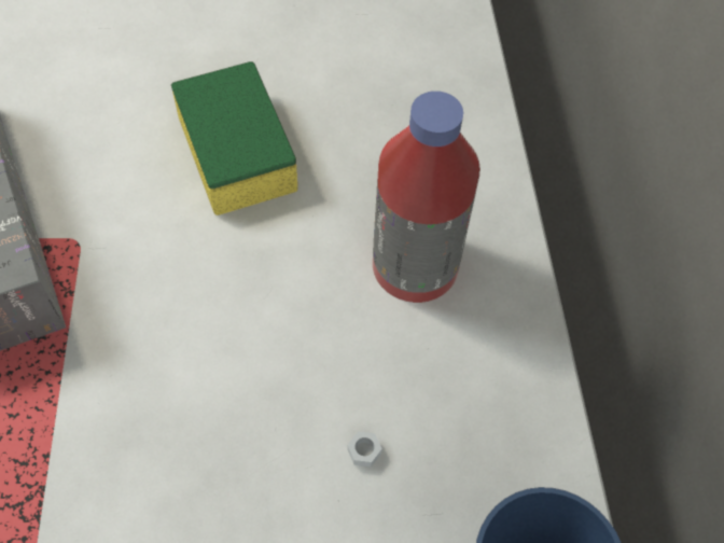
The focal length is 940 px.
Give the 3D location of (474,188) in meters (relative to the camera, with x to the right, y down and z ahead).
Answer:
(0.068, -0.051, 0.571)

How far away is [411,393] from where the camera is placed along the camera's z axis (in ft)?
2.078

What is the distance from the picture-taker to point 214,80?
711mm

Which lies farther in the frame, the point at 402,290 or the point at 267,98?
the point at 267,98

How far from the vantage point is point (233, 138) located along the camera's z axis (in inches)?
26.96

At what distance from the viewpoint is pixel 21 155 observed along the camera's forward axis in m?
0.723

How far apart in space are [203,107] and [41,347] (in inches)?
8.15

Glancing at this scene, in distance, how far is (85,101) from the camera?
750 millimetres

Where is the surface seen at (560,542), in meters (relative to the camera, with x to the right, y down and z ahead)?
(0.117, 0.159, 0.553)

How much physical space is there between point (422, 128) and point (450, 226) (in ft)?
0.269

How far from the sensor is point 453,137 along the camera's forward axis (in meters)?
0.535

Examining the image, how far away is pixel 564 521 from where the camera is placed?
535 millimetres

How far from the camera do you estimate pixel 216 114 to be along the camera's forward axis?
0.695 m

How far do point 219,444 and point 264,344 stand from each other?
3.00 inches

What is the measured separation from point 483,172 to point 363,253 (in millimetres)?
118

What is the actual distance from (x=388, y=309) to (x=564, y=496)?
0.657 feet

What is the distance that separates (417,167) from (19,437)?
0.310 m

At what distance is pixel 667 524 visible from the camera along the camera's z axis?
71.0 cm

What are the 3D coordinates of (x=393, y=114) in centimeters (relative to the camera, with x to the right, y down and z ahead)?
(2.5, -12.5, 75.1)
